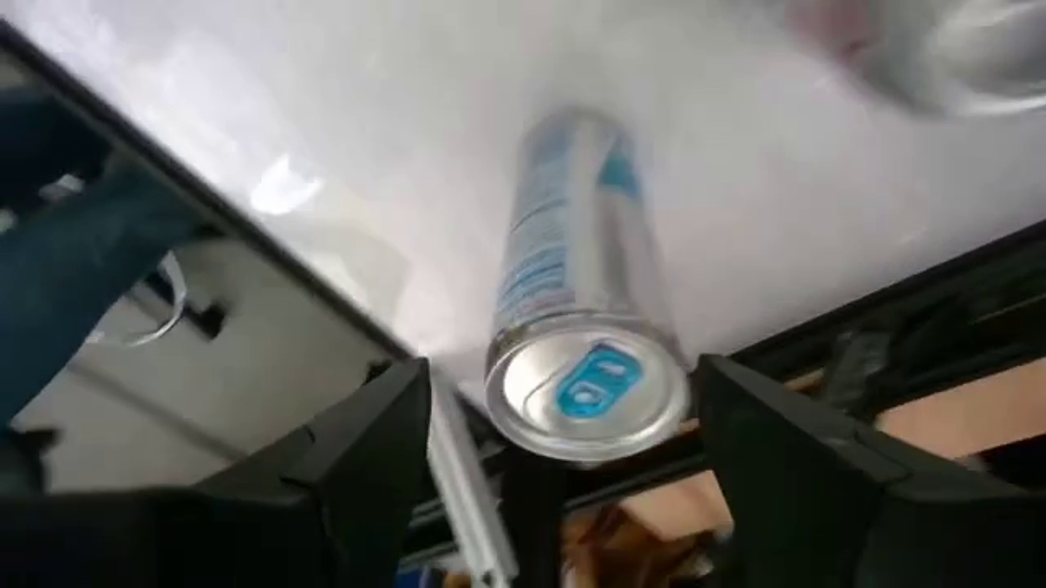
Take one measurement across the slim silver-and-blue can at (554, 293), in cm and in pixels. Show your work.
Actual span ≈ 4.9 cm
Endpoints: (496, 308), (658, 268)
Span in the image = √((658 − 496)² + (308 − 268)²) = 167 px
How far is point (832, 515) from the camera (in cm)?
7.1
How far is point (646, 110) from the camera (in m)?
0.221
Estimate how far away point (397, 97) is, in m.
0.225
